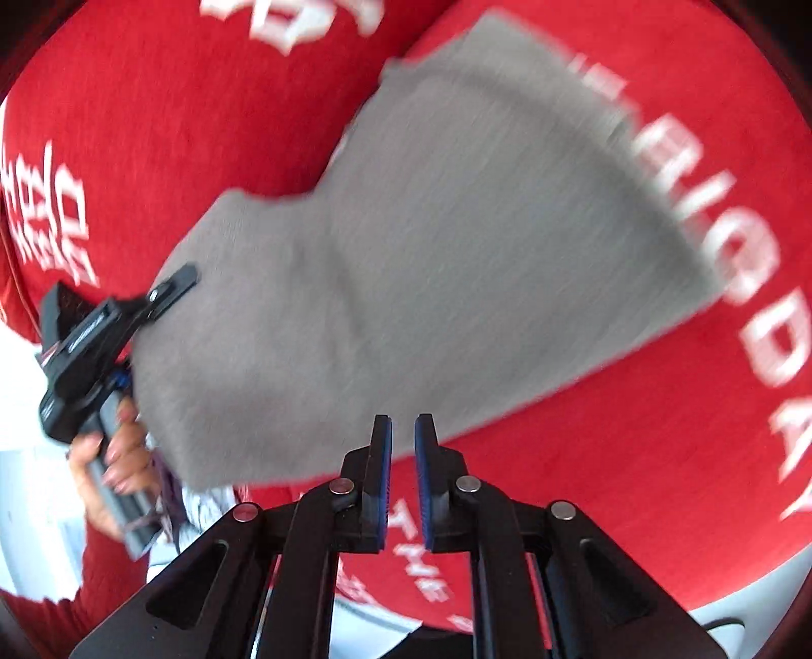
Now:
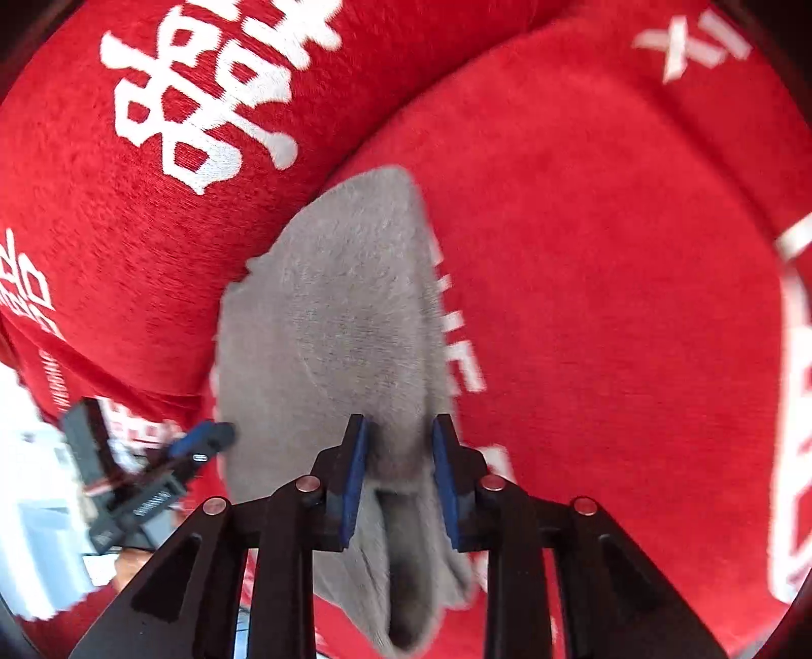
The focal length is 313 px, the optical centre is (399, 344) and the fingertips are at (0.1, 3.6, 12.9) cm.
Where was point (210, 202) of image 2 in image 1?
[294, 62]
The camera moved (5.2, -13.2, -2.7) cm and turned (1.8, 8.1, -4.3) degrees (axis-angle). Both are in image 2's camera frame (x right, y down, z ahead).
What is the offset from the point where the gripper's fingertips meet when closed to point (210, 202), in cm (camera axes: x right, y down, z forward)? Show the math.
Same point in image 1: (294, 62)
Lens distortion: too large to triangulate
Estimated depth ≈ 19.2 cm
Right of the camera ≈ -14.7 cm
Down from the camera ≈ -11.1 cm
Offset = (right, down, depth) − fingertips = (-14.7, -11.1, 19.2) − (0.1, 3.6, 12.9) = (-14.8, -14.7, 6.3) cm
Would the fingertips close on that exact spot? no
